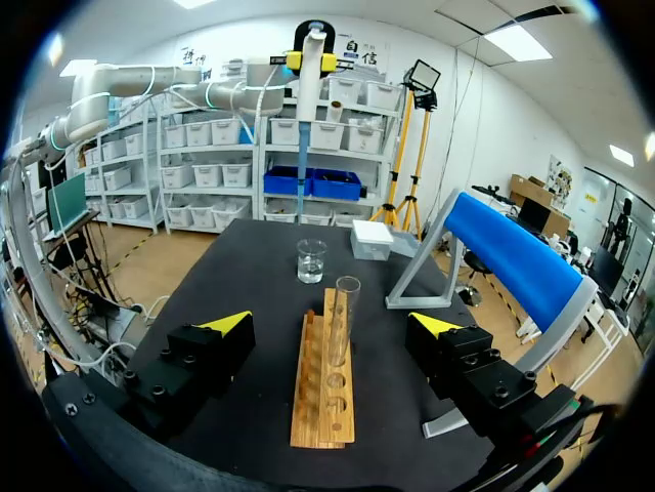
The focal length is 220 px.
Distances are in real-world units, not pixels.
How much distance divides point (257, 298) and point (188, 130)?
1.994 metres

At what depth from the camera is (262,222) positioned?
2.454ft

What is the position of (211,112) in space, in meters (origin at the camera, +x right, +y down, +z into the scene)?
(-1.338, -1.414, 1.810)

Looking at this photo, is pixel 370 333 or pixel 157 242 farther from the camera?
pixel 157 242

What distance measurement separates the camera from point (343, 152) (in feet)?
5.605

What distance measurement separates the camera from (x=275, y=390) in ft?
0.825

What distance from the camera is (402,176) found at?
7.484 ft

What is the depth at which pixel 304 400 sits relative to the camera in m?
0.232

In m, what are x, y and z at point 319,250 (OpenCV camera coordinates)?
(-0.028, 0.023, 0.486)

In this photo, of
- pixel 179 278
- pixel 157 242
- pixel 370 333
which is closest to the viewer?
pixel 370 333

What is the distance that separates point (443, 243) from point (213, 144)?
2.835m

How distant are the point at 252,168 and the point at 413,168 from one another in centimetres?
173.5

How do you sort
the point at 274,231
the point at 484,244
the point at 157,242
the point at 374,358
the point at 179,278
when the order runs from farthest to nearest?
the point at 157,242
the point at 179,278
the point at 274,231
the point at 374,358
the point at 484,244

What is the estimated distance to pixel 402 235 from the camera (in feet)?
2.322

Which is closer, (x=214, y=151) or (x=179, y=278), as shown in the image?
(x=179, y=278)

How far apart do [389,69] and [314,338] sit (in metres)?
2.558

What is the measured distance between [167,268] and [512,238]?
2156 mm

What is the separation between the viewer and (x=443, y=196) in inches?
95.95

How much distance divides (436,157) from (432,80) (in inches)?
42.35

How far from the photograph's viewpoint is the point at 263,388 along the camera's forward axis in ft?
0.818

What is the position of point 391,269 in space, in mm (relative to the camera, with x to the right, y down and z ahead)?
(162, 79, 572)

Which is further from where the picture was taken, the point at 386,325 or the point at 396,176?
the point at 396,176

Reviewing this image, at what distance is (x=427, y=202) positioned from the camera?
246.0cm
